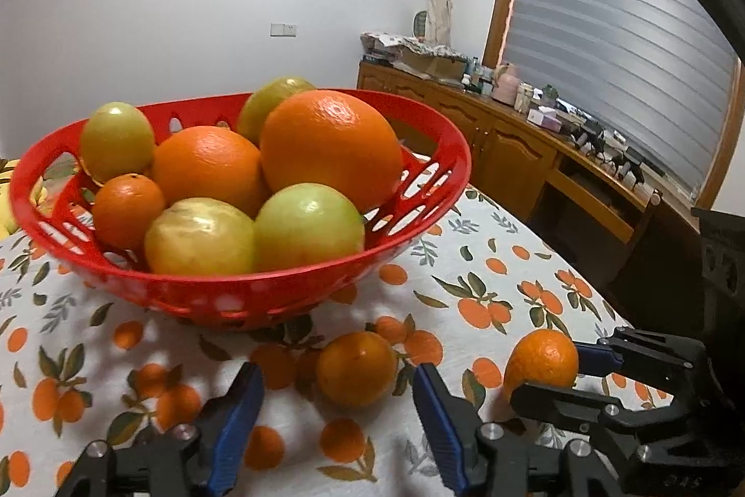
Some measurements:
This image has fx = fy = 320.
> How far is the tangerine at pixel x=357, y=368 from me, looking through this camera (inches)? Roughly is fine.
5
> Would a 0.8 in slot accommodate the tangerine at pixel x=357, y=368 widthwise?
nope
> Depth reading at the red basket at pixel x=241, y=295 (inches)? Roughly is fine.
3
